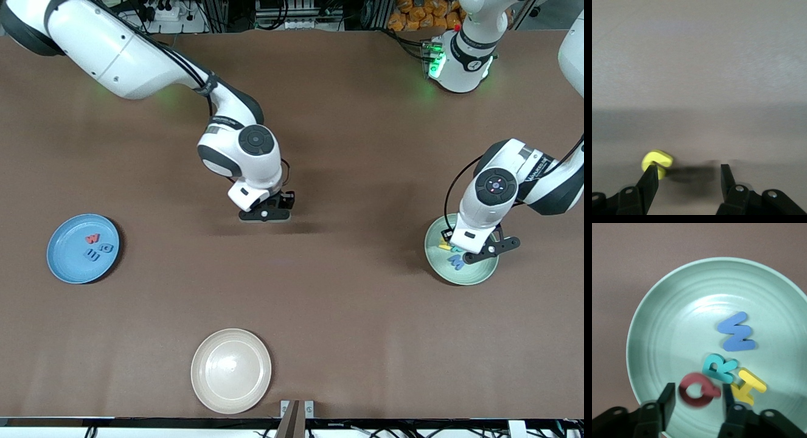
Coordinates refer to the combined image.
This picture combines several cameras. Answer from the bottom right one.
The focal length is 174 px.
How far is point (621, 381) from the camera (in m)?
0.228
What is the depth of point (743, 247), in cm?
17.6
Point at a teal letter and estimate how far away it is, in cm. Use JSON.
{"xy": [718, 368], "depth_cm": 18.1}
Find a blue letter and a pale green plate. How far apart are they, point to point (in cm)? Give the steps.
Blue letter: pixel (736, 332), depth: about 17.5 cm
Pale green plate: pixel (654, 312), depth: about 19.0 cm
Gap across the image: about 9.0 cm
Depth gap = 19.0 - 17.5 = 1.5 cm
Total distance = sqrt(gap across the image^2 + depth gap^2) = sqrt(9.0^2 + 1.5^2) = 9.1 cm
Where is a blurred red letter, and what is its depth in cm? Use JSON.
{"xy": [694, 392], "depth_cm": 19.6}
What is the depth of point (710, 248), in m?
0.184
